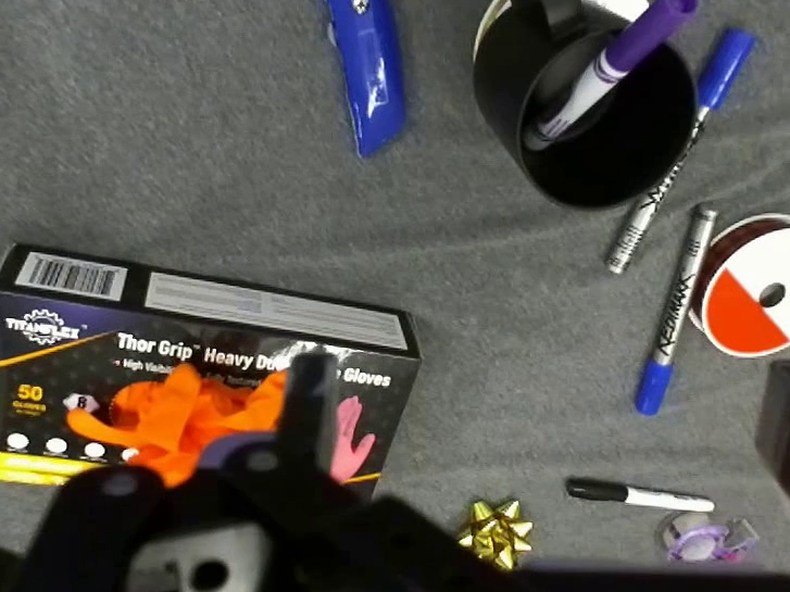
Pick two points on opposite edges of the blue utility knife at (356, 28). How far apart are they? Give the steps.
Real size ≈ 3.4 cm
Opposite edges: (330, 34), (394, 20)
Apparent size = √((394 − 330)² + (34 − 20)²) = 66 px
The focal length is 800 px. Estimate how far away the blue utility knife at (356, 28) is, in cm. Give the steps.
Distance from the camera = focal length × real size ÷ apparent size = 800 × 3.4 ÷ 66 = 41.2 cm
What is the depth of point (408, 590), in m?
0.083
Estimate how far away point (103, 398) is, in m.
0.452
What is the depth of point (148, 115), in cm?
43.6
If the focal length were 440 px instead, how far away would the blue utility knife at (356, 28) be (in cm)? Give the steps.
Distance from the camera = focal length × real size ÷ apparent size = 440 × 3.4 ÷ 66 = 22.7 cm
